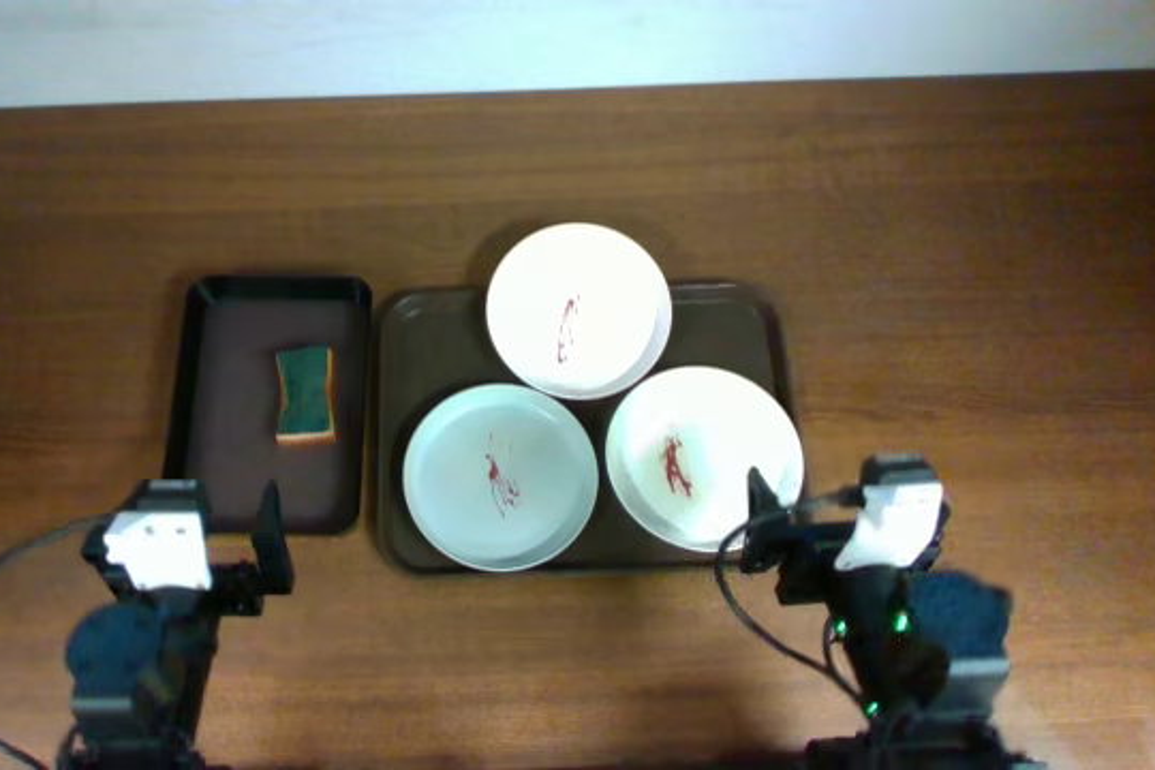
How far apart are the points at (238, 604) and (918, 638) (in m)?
0.458
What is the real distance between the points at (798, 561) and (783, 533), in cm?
2.1
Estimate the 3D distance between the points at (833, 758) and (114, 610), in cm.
50.1
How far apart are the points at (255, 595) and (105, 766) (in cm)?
14.8
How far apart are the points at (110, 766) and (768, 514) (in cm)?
47.2
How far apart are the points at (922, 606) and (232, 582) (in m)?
0.452
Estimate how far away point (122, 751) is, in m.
0.606
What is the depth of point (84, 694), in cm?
56.0
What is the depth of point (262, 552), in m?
0.713
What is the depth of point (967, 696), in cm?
56.2
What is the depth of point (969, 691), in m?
0.558
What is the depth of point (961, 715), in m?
0.582
